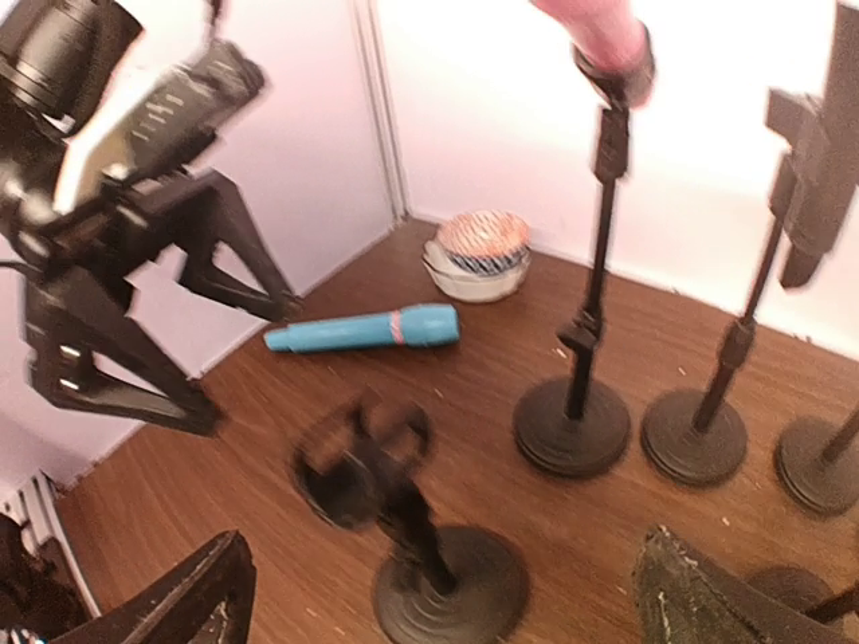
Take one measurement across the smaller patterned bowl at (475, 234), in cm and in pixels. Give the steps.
True span ≈ 11.6 cm
Edge pixels: (438, 242), (528, 242)
Span in pixels = 528 - 438 = 90 px
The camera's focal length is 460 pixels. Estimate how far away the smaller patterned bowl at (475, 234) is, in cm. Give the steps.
Distance from the camera = focal length × true span / span in pixels = 460 × 11.6 / 90 = 59.3 cm
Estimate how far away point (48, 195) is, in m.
0.139
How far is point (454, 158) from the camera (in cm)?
69.4
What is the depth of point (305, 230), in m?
0.674
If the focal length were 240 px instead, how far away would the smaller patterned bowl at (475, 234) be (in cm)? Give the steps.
Distance from the camera = focal length × true span / span in pixels = 240 × 11.6 / 90 = 30.9 cm
